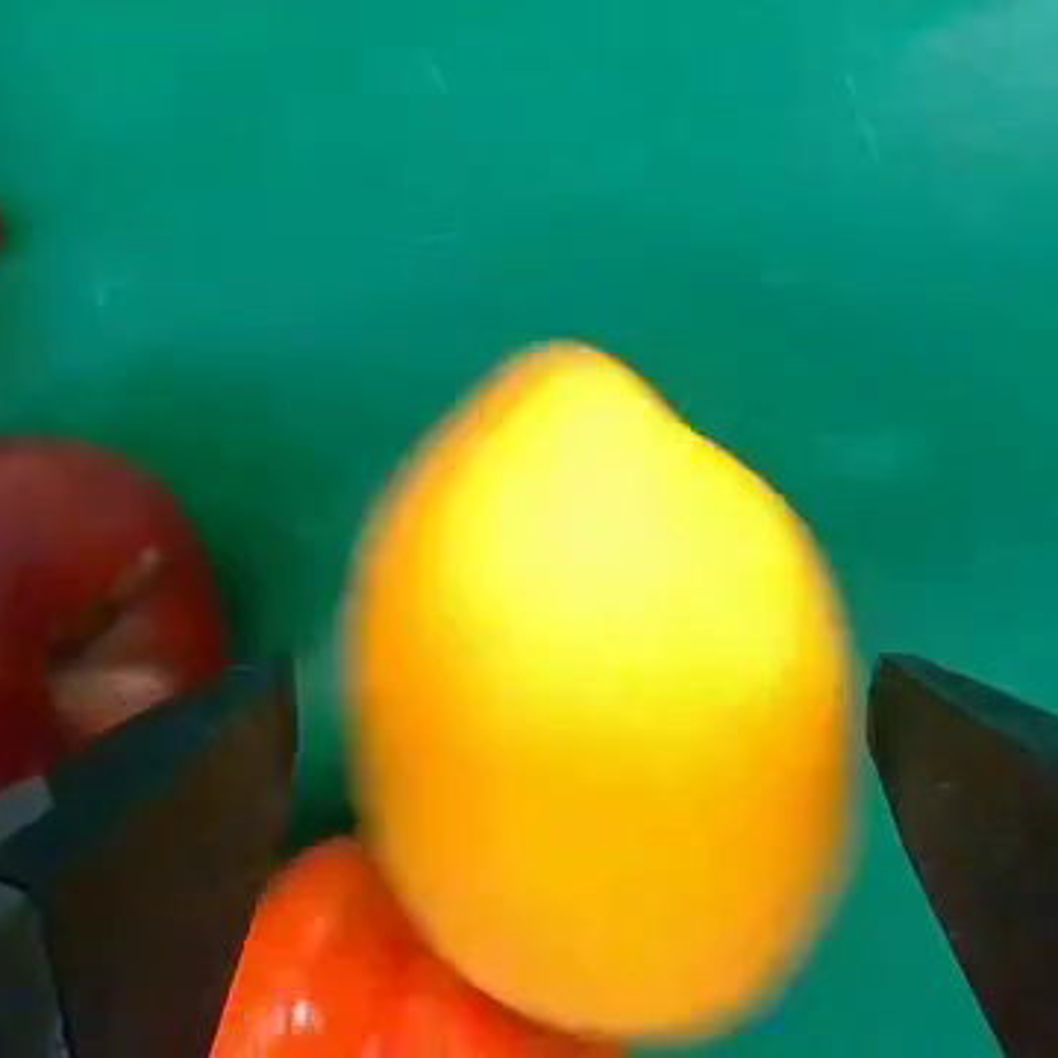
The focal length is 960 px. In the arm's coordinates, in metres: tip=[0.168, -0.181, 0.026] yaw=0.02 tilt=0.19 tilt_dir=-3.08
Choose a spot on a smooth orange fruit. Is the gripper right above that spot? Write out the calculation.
Smooth orange fruit: at (598, 659)
Spot straight below the gripper: (596, 703)
Error right in the picture ≈ 0.001 m
Error up in the picture ≈ 0.008 m
Picture right, in the arm's axes = (cos(yaw), sin(yaw)) = (cos(0.02), sin(0.02)) = (1.000, 0.020)
Picture up, in the arm's axes = (-sin(yaw), cos(yaw)) = (-0.020, 1.000)
Move = error right × picture right + error up × picture up = 0.001 × (1.000, 0.020) + 0.008 × (-0.020, 1.000) = (0.001, 0.008) m
New position = tip + move = (0.168, -0.181) + (0.001, 0.008) = (0.169, -0.173) m
Length of the move = √(0.001² + 0.008²) = 0.008 m
Lined up (within 0.02 m)? 0.008 < 0.02, so yes
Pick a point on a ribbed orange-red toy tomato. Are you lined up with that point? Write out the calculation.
Ribbed orange-red toy tomato: at (342, 994)
Spot straight below the gripper: (596, 703)
Error right in the picture ≈ -0.031 m
Error up in the picture ≈ -0.042 m
Picture right, in the arm's axes = (cos(yaw), sin(yaw)) = (cos(0.02), sin(0.02)) = (1.000, 0.020)
Picture up, in the arm's axes = (-sin(yaw), cos(yaw)) = (-0.020, 1.000)
Move = error right × picture right + error up × picture up = -0.031 × (1.000, 0.020) + (-0.042) × (-0.020, 1.000) = (-0.030, -0.043) m
New position = tip + move = (0.168, -0.181) + (-0.030, -0.043) = (0.138, -0.224) m
Length of the move = √((-0.030)² + (-0.043)²) = 0.052 m
Lined up (within 0.02 m)? 0.052 ≥ 0.02, so no
